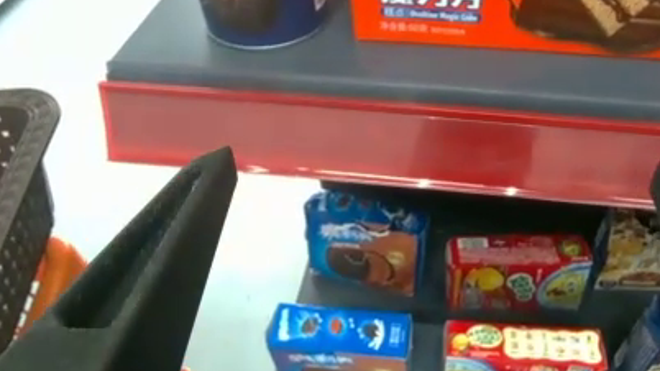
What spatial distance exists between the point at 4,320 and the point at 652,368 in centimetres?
47.9

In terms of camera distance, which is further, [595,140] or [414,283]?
[414,283]

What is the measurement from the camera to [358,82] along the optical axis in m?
0.25

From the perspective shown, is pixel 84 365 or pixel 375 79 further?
pixel 375 79

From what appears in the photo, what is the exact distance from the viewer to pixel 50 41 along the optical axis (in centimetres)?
214.0

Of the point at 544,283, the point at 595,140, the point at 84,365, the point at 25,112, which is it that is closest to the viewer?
the point at 84,365

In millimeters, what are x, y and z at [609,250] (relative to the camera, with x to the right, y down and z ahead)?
(306, 71, 552)

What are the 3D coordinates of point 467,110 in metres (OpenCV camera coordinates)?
(0.061, -0.033, 0.235)

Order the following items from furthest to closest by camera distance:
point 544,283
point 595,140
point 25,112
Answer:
point 544,283, point 25,112, point 595,140

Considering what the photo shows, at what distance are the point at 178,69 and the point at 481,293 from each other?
1.409 feet

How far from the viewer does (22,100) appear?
359 millimetres

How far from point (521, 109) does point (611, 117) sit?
4.0 cm

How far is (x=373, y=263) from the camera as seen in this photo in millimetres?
621

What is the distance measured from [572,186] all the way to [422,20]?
4.15 inches

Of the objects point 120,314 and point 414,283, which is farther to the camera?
point 414,283

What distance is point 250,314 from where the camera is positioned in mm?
1266

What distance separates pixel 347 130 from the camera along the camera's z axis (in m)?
0.25

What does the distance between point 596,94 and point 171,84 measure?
20.2 centimetres

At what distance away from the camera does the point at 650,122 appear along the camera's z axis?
0.22 meters

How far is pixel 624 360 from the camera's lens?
479 millimetres

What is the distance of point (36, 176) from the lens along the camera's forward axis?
0.33m

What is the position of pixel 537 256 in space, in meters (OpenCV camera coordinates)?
(0.221, 0.076, 0.548)

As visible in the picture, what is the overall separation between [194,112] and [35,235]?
158 mm
